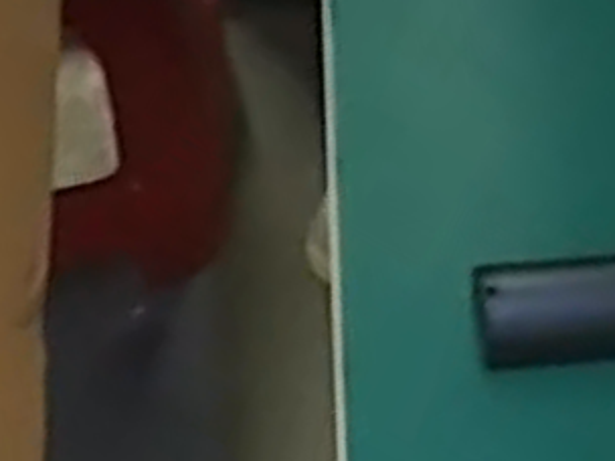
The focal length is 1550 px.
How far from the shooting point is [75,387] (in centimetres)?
130.2

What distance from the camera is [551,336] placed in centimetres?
50.0

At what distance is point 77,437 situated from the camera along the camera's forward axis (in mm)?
1276

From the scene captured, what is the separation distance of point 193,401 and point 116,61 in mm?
277

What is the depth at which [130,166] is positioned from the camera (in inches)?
48.28

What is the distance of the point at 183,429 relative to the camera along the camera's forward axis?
1249 millimetres

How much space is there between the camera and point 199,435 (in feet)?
4.085

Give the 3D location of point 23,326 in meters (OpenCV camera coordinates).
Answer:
(-0.142, 0.048, 0.784)

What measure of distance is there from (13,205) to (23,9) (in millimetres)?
133

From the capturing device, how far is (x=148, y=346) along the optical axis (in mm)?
1289

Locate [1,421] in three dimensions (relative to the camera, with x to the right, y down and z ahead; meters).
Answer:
(-0.146, 0.091, 0.748)

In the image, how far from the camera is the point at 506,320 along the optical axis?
497mm

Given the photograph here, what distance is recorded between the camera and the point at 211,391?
1.250 meters

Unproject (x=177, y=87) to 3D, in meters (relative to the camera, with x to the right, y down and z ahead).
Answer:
(-0.101, -0.111, 1.213)
